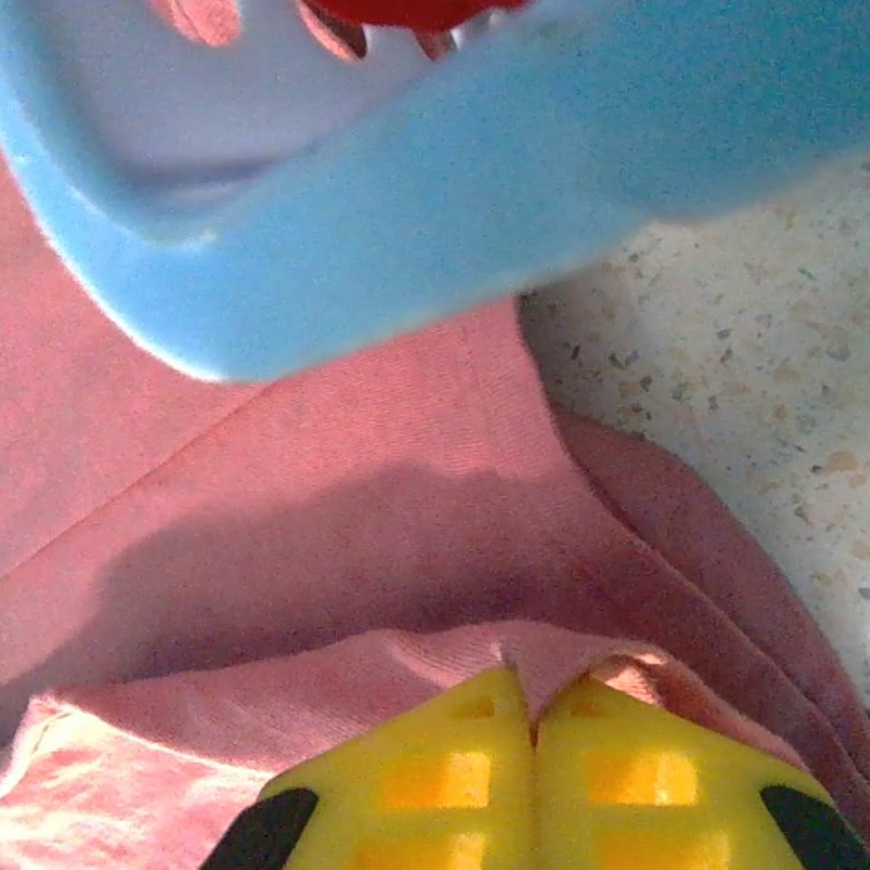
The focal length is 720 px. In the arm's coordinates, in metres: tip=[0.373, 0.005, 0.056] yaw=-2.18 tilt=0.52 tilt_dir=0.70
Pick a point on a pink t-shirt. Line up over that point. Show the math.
Pink t-shirt: at (307, 529)
Going straight down, the gripper lands at: (650, 571)
Error right in the picture ≈ -0.089 m
Error up in the picture ≈ -0.014 m, after correcting for the viewing angle (in raw pixels, the point is above the landing spot)
Picture right, in the arm's axes = (cos(yaw), sin(yaw)) = (cos(-2.18), sin(-2.18)) = (-0.572, -0.820)
Picture up, in the arm's axes = (-sin(yaw), cos(yaw)) = (0.820, -0.572)
Move = error right × picture right + error up × picture up = -0.089 × (-0.572, -0.820) + (-0.014) × (0.820, -0.572) = (0.039, 0.081) m
Goal = tip + move = (0.373, 0.005) + (0.039, 0.081) = (0.412, 0.086) m
Length of the move = √(0.039² + 0.081²) = 0.090 m
Lined up before the move (within 0.02 m)? 0.090 ≥ 0.02, so no
